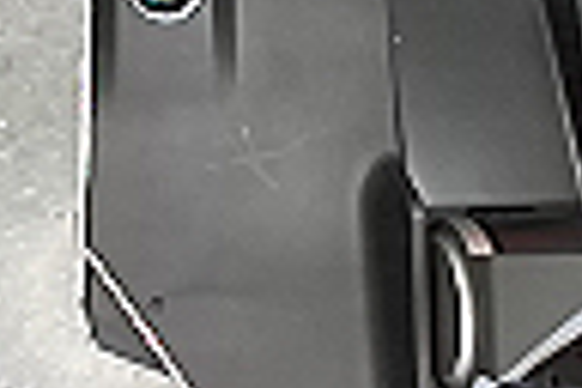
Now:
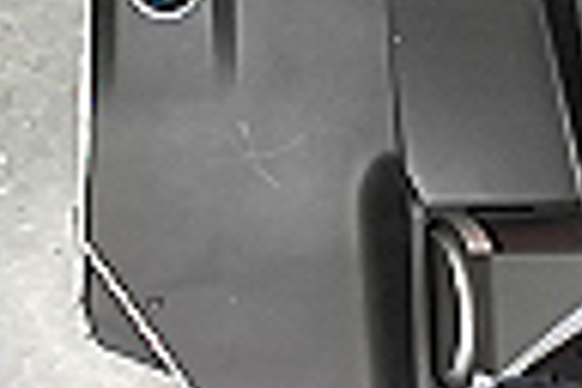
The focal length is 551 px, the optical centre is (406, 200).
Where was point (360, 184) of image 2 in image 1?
[361, 186]
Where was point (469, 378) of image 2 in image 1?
[469, 384]
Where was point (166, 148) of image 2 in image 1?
[167, 151]
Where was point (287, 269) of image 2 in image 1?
[288, 271]
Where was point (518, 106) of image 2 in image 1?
[518, 106]
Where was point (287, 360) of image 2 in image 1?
[288, 362]
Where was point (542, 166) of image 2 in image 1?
[541, 166]
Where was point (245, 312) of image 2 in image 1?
[246, 314]
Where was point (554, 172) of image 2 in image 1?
[554, 172]
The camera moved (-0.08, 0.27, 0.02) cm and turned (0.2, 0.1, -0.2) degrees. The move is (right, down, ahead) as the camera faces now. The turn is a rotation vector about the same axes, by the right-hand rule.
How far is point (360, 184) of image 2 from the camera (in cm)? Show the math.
In image 1: (361, 186)
Lens distortion: small
Without the rotation = (361, 186) rotated by (-0.2, -0.1, 0.2) degrees = (360, 188)
Shift in y = 188 - 184 = 4 px, too small to triangulate
Estimated depth: about 42.2 cm
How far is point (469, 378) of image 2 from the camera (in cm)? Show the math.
In image 1: (469, 384)
Lens distortion: small
Without the rotation = (469, 384) rotated by (-0.2, -0.1, 0.2) degrees = (467, 386)
Shift in y = 386 - 378 = 8 px, too small to triangulate
Estimated depth: about 34.9 cm
